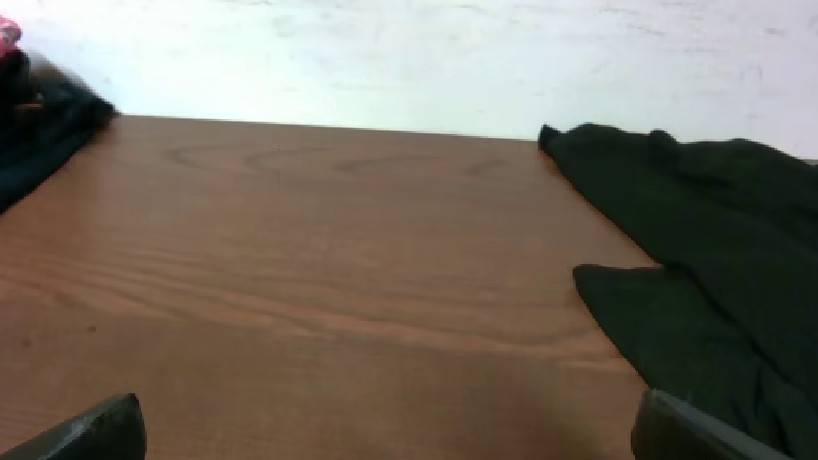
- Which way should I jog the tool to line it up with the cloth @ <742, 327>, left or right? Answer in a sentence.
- Compared with the jaws, the cloth @ <742, 327> is off to the right.
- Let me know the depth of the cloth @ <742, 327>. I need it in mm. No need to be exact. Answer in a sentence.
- Looking through the camera, the cloth @ <742, 327> is about 314 mm away.
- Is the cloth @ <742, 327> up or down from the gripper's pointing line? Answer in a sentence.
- In the tool frame, pointing straight at the cloth @ <742, 327> requires the gripper to move down.
